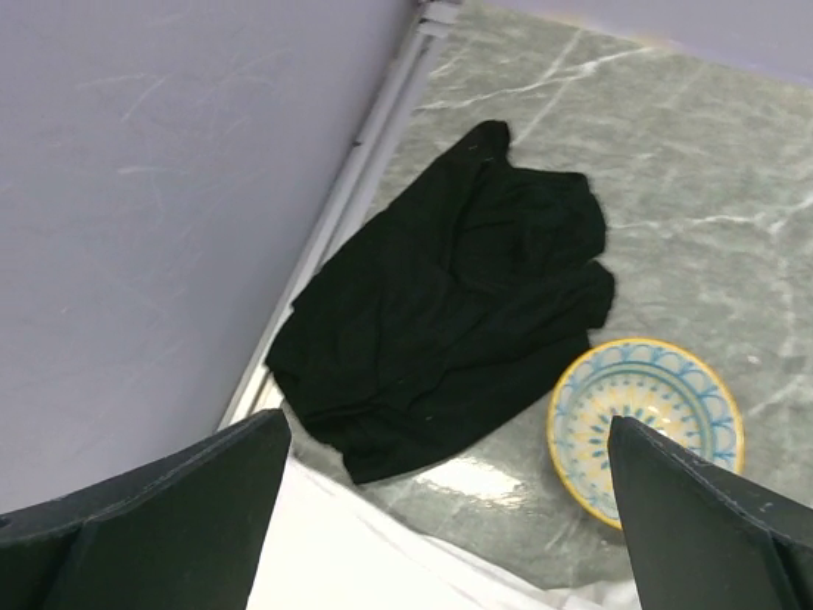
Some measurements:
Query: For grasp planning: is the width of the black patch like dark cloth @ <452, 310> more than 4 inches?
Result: yes
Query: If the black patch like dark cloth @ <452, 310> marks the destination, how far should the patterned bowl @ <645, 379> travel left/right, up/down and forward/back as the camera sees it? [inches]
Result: left: 5.3 inches; up: 1.9 inches; forward: 0.6 inches
